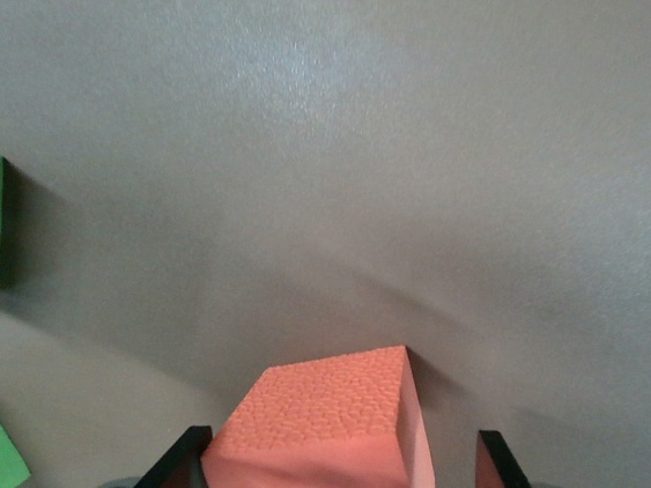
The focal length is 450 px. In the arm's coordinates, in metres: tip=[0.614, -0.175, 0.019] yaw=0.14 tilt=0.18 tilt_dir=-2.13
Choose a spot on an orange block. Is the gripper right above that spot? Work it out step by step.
Orange block: pixel (330, 457)
Spot straight below the gripper: (345, 451)
Error right in the picture ~ 0.002 m
Error up in the picture ~ 0.020 m
Picture right, in the arm's axes = (cos(yaw), sin(yaw)) = (cos(0.14), sin(0.14)) = (0.990, 0.140)
Picture up, in the arm's axes = (-sin(yaw), cos(yaw)) = (-0.140, 0.990)
Move = error right * picture right + error up * picture up = 0.002 * (0.990, 0.140) + 0.020 * (-0.140, 0.990) = (-0.001, 0.020) m
New position = tip + move = (0.614, -0.175) + (-0.001, 0.020) = (0.613, -0.155) m
Distance to move = sqrt((-0.001)**2 + 0.020**2) = 0.02002 m
Lined up (within 0.02 m)? 0.02002 >= 0.02, so no
